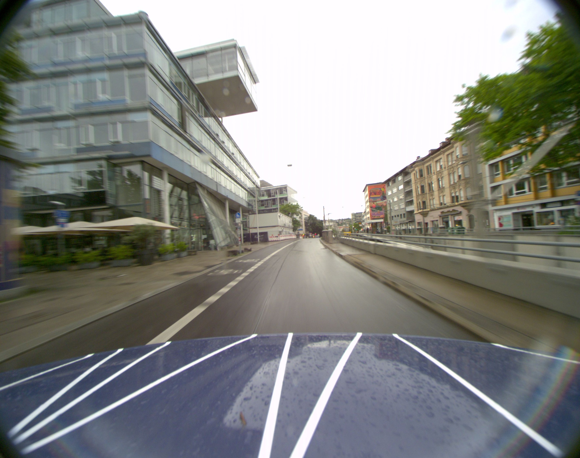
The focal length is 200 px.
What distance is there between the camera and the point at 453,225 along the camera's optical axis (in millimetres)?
38781

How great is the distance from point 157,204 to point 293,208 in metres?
44.2

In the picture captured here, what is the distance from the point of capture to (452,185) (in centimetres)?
3827

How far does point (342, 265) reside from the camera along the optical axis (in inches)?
356

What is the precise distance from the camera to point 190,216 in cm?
2327

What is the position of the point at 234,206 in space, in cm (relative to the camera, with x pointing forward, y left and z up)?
(4173, 1164, 498)

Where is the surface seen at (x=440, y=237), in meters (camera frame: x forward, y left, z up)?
(18.11, -13.31, -0.53)

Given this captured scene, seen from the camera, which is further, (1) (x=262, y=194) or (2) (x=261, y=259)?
(1) (x=262, y=194)

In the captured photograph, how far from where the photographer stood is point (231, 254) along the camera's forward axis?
13232mm

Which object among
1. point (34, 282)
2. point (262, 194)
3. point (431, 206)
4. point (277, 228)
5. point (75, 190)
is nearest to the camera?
point (34, 282)

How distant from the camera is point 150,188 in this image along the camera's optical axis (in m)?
17.8

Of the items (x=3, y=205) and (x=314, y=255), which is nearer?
(x=3, y=205)

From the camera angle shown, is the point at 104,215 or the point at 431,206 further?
the point at 431,206

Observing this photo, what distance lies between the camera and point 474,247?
13.7ft

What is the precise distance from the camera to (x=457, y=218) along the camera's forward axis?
38.2 metres

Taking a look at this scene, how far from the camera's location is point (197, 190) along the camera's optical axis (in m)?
25.9

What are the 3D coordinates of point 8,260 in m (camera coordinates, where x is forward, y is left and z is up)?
(5.57, 7.72, -0.81)

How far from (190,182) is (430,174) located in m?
47.3

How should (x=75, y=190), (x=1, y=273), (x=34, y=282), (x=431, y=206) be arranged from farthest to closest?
1. (x=431, y=206)
2. (x=75, y=190)
3. (x=34, y=282)
4. (x=1, y=273)

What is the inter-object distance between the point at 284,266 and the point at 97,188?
2073 centimetres

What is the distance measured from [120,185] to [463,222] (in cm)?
4893

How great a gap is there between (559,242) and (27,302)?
67.4 feet

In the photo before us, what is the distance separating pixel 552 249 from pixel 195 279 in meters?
16.5
